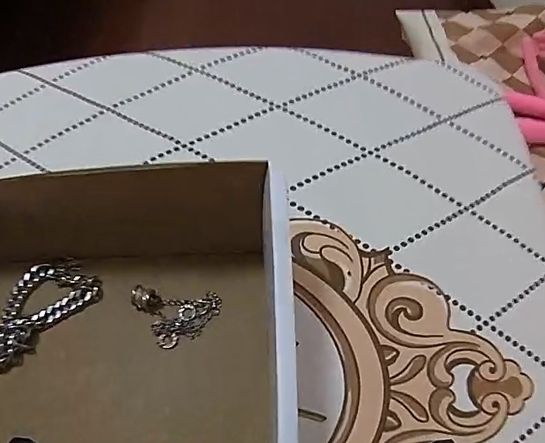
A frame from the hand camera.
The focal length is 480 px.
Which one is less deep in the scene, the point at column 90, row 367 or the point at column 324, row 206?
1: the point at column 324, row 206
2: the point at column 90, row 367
2

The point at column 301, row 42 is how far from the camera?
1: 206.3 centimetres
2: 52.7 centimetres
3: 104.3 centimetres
3

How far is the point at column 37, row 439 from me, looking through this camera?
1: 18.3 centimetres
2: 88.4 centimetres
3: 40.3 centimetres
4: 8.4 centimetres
1

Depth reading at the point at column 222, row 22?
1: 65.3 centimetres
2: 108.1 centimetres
2

